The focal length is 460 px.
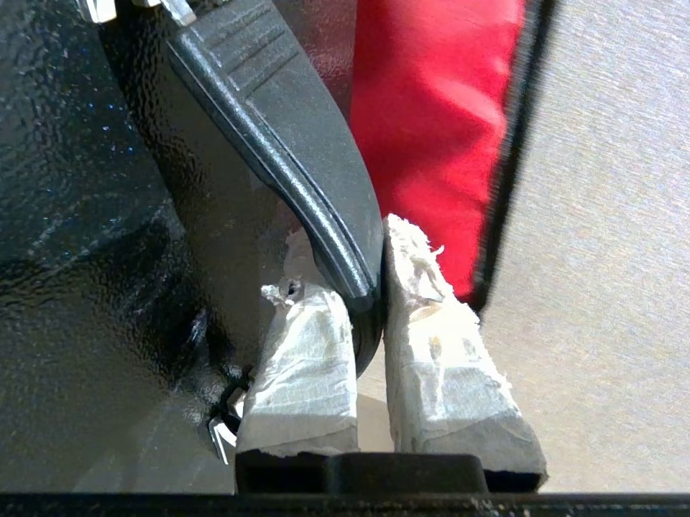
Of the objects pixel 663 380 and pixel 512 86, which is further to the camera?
pixel 663 380

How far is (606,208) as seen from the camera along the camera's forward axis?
0.709ft

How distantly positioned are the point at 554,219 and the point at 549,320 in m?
0.071

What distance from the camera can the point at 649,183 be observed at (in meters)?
0.202

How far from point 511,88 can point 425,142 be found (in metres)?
0.043

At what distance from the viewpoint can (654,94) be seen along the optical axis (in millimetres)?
180

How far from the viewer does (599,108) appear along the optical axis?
0.626 ft

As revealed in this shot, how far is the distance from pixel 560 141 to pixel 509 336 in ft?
0.434

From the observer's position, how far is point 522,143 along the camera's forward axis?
0.690ft

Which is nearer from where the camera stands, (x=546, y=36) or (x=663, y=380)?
(x=546, y=36)

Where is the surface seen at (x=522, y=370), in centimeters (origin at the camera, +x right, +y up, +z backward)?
(11.5, -7.4, -30.8)

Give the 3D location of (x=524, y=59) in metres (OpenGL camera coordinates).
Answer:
(0.071, 0.079, -0.188)

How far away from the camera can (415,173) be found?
23.4 centimetres

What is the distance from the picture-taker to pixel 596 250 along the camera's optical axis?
0.760ft

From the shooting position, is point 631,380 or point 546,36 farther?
point 631,380

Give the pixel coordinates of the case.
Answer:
[3,179]

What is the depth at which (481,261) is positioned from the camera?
260 millimetres
